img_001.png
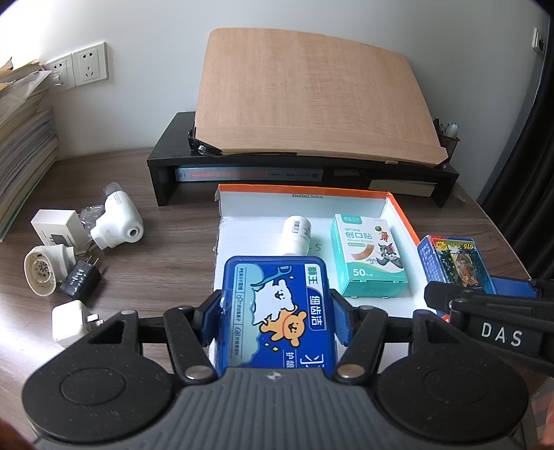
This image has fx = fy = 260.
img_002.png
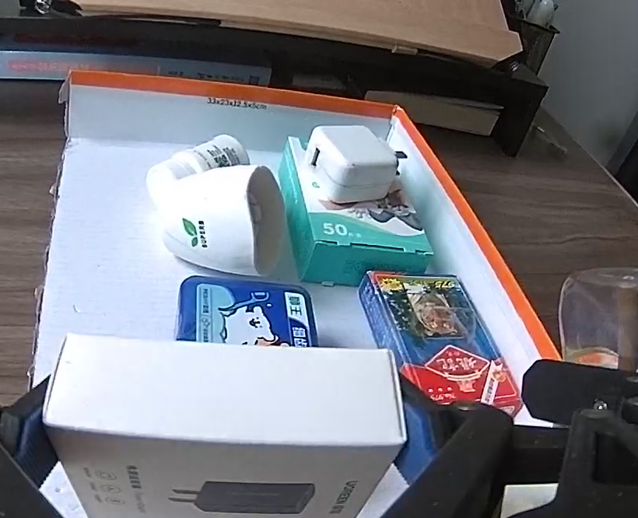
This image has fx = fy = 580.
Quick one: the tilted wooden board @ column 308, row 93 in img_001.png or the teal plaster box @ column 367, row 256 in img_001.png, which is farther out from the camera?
The tilted wooden board.
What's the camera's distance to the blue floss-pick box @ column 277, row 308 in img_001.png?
Roughly 4.7 inches from the viewpoint.
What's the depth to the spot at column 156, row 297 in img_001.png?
Around 9.4 inches.
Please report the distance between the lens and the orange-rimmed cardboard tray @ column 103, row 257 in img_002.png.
Somewhere near 11.0 inches.
